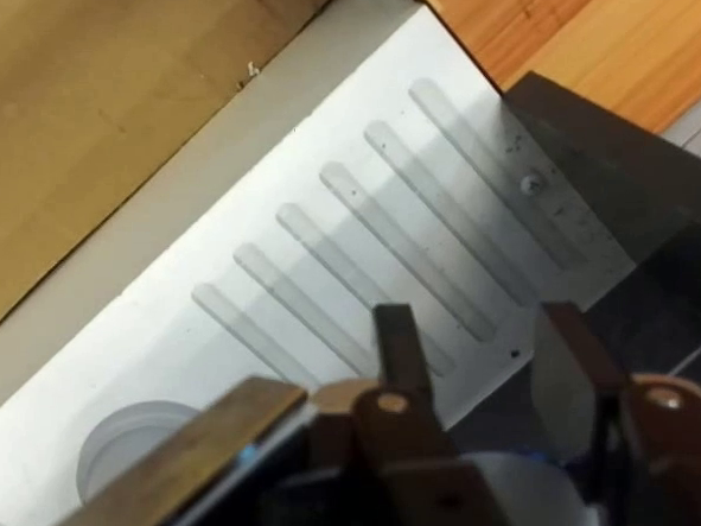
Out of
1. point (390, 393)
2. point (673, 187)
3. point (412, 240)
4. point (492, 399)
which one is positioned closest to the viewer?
point (390, 393)

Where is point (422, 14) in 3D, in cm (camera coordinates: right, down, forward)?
(2.1, -7.2, 25.5)

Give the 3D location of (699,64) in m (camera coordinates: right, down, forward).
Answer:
(0.109, -0.062, 0.274)

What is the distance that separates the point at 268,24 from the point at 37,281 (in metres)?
0.147

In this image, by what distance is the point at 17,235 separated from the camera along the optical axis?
0.361 meters

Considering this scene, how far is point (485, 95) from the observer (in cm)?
26.6

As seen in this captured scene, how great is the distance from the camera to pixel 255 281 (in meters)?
0.278

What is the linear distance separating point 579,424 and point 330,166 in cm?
14.3

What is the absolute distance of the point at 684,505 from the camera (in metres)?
0.096

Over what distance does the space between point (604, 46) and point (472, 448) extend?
0.450 feet

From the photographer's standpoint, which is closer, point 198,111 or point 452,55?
point 452,55

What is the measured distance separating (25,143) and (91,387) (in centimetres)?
11.8

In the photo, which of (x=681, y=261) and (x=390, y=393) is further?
(x=681, y=261)

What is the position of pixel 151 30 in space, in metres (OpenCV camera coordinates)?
(-0.078, -0.091, 0.340)

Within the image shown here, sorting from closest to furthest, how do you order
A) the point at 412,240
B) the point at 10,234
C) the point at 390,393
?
the point at 390,393, the point at 412,240, the point at 10,234

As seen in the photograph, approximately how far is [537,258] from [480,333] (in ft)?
0.104

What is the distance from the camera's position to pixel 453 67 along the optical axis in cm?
26.2

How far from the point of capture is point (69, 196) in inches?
14.18

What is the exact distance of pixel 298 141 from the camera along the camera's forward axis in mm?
264

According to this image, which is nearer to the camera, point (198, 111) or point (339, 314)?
point (339, 314)

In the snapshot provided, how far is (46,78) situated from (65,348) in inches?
4.69

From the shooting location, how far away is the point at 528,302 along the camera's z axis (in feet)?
0.967

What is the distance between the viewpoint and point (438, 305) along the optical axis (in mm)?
290
